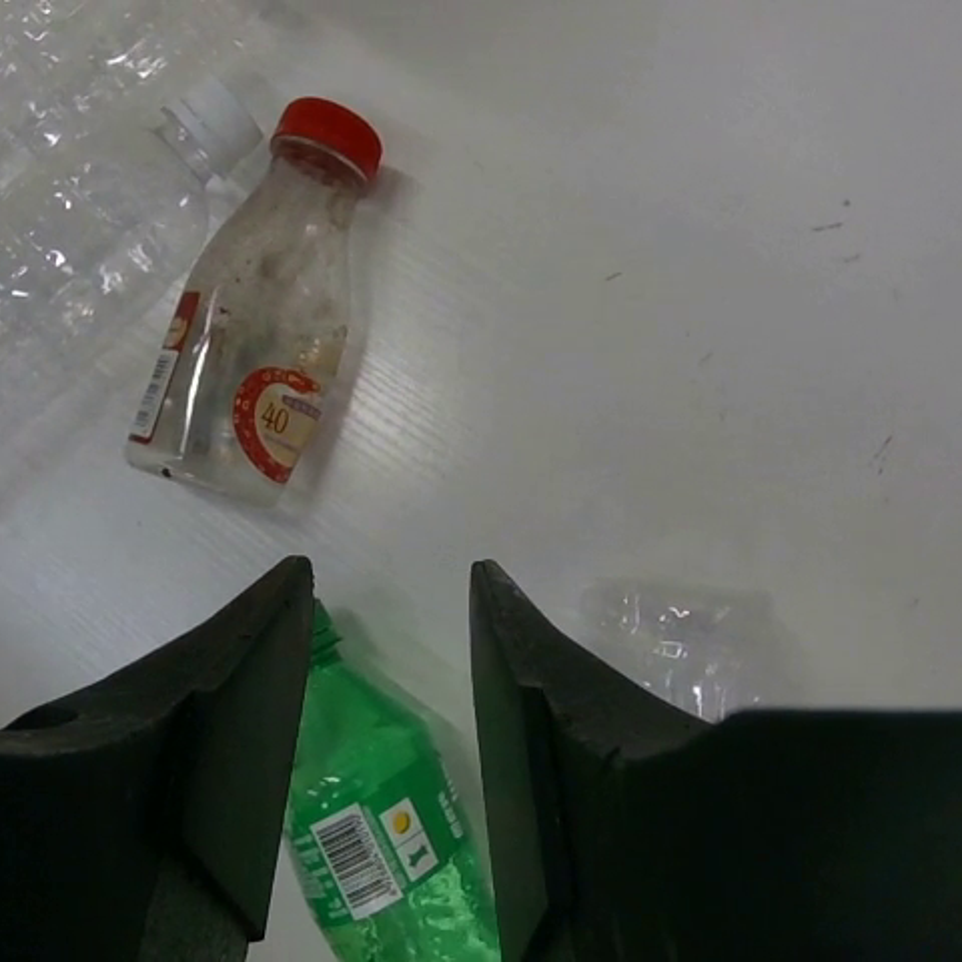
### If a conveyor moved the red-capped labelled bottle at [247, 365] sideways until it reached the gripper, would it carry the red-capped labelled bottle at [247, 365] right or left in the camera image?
right

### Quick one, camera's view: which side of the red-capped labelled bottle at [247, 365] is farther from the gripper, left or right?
left

